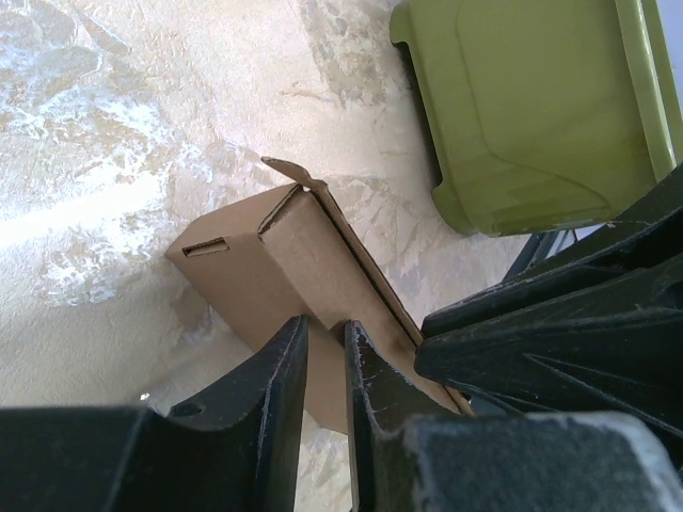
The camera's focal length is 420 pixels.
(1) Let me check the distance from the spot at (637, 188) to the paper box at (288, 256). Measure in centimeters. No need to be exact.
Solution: 24 cm
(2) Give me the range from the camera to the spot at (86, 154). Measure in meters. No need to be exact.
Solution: 0.17 m
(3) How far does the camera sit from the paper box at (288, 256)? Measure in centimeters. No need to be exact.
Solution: 13 cm
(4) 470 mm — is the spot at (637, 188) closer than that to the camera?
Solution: yes
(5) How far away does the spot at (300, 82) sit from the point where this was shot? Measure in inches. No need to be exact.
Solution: 10 in
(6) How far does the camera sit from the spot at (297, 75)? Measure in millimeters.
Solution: 266 mm
